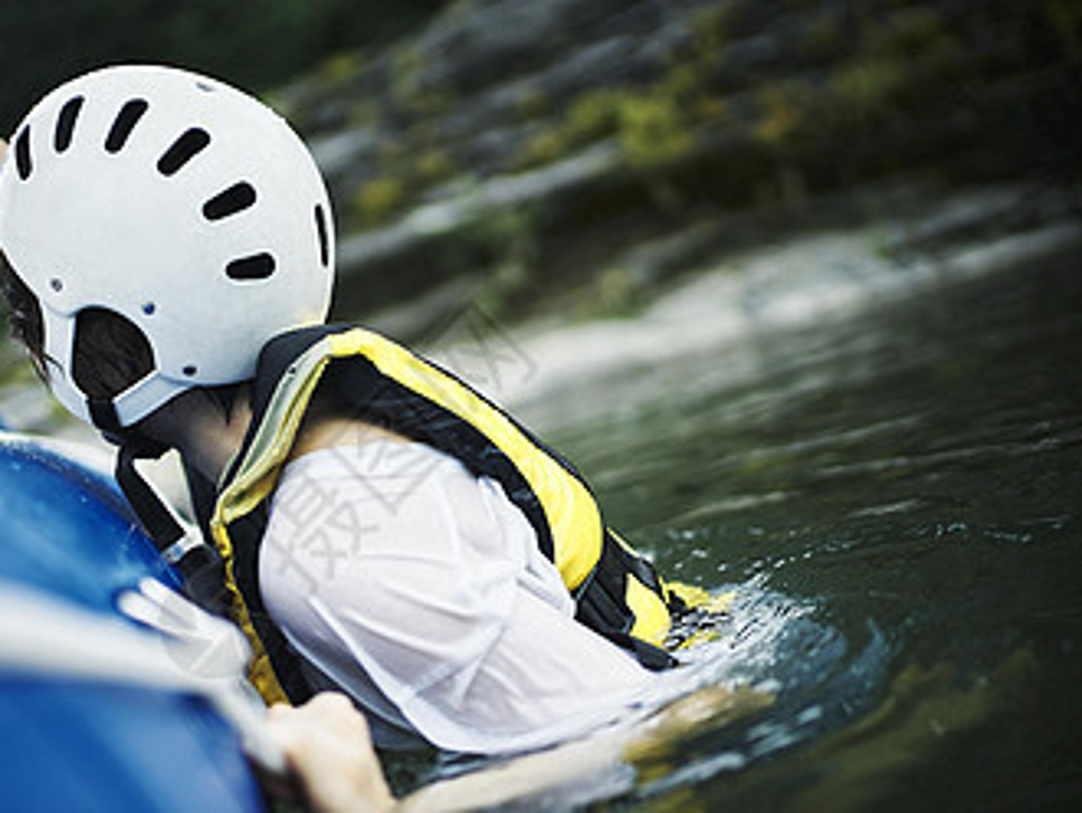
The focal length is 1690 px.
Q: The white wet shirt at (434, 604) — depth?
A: 1.17 meters.
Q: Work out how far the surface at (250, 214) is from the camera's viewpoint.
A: 1.32 meters.
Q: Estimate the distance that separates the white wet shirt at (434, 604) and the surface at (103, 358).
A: 0.37 meters.
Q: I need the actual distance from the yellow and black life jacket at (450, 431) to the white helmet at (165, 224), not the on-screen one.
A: 0.27 meters.
